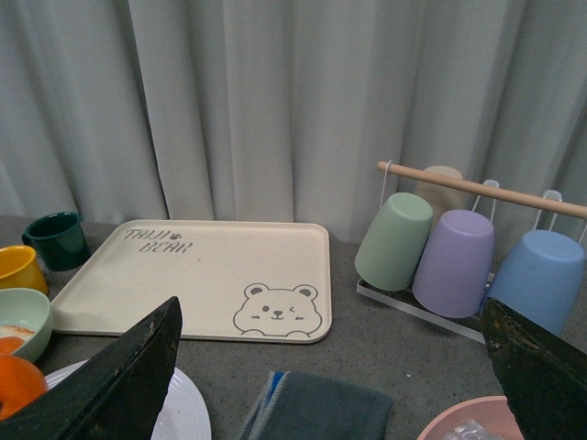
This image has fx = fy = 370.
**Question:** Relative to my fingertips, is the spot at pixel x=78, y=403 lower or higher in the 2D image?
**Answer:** Lower

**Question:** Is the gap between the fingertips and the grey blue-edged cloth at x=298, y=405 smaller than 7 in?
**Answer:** No

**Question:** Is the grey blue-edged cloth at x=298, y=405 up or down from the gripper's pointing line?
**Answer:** Down

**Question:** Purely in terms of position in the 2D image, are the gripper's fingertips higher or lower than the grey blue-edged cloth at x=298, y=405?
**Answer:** Higher

